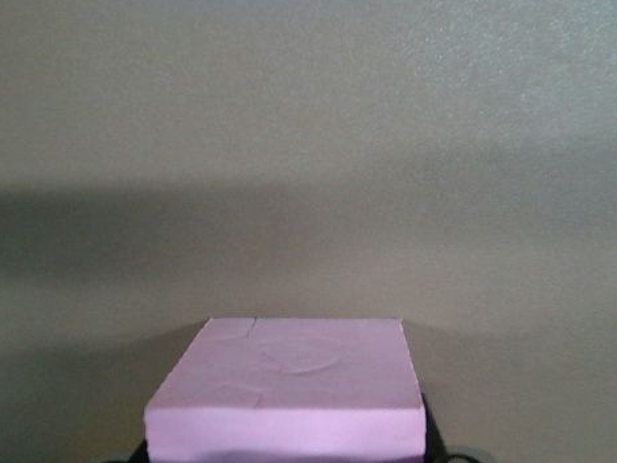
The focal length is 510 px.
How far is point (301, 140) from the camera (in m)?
0.157
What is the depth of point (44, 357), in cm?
17.1
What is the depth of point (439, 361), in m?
0.171
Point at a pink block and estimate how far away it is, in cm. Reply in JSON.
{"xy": [284, 425], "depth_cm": 10.7}
